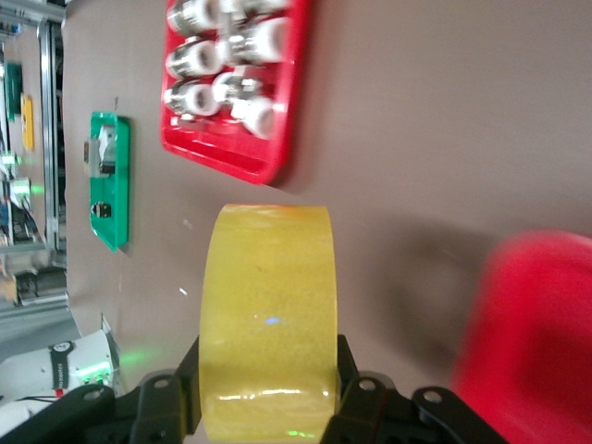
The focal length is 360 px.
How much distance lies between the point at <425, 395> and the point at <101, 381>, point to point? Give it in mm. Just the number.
1151

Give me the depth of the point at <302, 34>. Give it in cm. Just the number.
36.2

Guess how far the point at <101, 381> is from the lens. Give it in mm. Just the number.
1008

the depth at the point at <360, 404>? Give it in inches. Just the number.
4.1

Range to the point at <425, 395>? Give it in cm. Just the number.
10.8

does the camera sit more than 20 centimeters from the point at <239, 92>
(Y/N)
Y

